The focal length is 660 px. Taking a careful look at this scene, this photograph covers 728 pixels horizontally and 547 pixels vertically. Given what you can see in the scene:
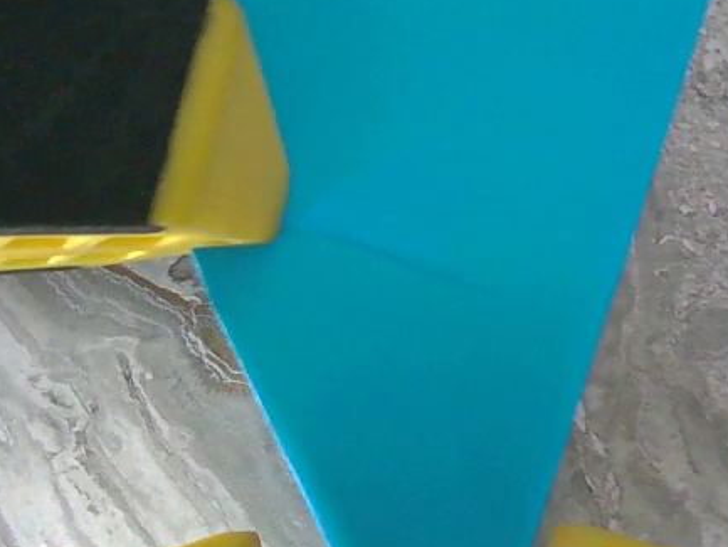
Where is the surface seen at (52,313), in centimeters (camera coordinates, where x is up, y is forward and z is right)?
(-1.0, 16.3, -7.6)

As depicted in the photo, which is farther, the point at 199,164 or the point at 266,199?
the point at 266,199

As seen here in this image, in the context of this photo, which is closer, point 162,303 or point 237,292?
point 237,292

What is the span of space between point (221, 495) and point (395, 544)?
4.5 centimetres

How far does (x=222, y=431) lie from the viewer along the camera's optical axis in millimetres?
150

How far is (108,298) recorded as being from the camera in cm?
16.2

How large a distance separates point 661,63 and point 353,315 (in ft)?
0.305

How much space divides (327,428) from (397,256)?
0.122 ft

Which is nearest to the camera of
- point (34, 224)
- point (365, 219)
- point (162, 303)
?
point (34, 224)

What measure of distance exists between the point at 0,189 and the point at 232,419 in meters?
0.088

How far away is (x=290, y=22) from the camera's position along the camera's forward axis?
0.483 ft

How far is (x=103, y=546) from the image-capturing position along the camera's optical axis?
148mm

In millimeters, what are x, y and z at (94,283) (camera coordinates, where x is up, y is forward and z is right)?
(-3, 163, -65)

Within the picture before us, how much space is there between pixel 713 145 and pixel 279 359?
0.110 meters

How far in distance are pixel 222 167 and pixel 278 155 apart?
0.88 inches

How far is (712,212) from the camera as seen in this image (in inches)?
5.73

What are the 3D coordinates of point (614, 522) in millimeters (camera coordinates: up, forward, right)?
(-53, 133, 53)

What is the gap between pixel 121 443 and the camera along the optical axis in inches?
6.02

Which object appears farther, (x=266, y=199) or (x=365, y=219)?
(x=365, y=219)

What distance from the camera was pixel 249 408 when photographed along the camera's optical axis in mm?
150

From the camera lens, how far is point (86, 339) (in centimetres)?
16.0

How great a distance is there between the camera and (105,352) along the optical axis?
0.159 m

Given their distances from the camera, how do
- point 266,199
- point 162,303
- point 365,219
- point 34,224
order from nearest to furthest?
point 34,224 < point 266,199 < point 365,219 < point 162,303
